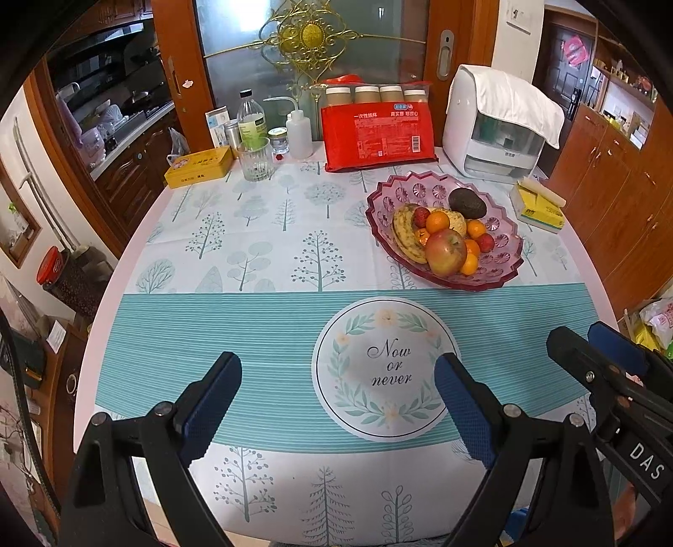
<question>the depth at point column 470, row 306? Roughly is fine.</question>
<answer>37 cm.</answer>
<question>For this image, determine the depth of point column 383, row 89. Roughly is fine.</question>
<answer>47 cm.</answer>
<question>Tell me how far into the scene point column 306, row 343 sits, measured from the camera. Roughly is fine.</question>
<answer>34 cm.</answer>
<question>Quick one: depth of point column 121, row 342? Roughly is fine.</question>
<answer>34 cm.</answer>
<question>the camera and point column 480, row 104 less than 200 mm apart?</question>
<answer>No.</answer>
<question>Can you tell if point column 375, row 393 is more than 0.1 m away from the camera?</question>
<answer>Yes.</answer>
